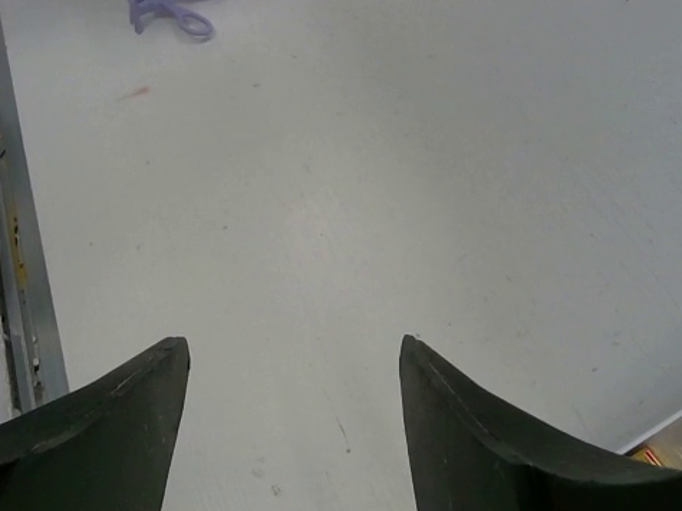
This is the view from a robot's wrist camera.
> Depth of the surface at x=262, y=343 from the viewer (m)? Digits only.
0.367
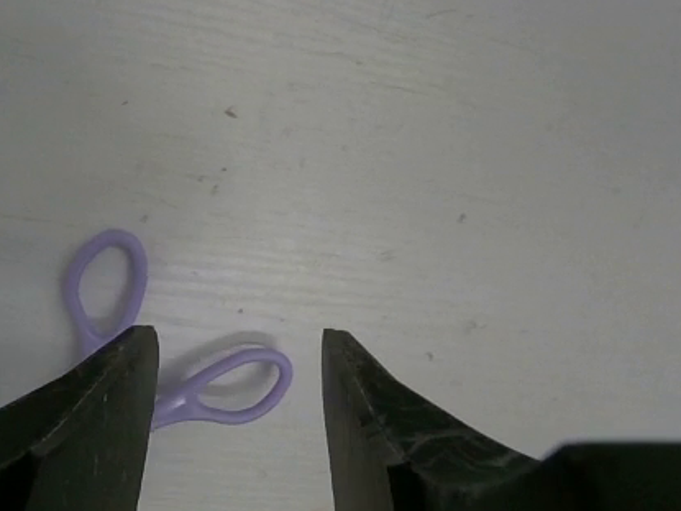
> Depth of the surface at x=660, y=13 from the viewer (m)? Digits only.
0.251
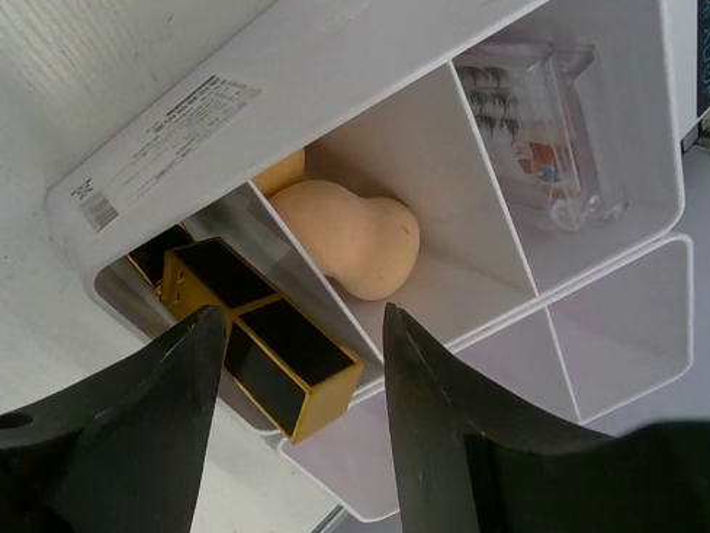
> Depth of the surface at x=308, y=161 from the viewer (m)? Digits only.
0.221
